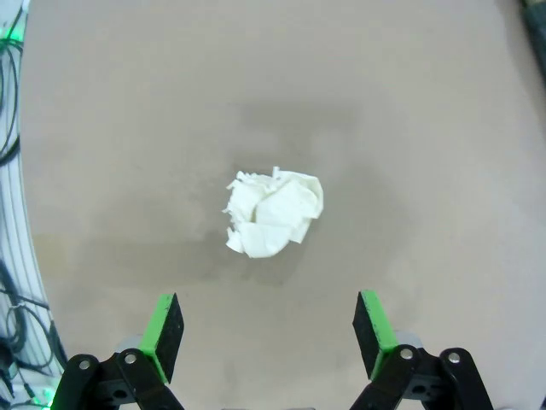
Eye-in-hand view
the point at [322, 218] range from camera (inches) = 9
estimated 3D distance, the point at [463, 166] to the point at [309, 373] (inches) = 8
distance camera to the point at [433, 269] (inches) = 9
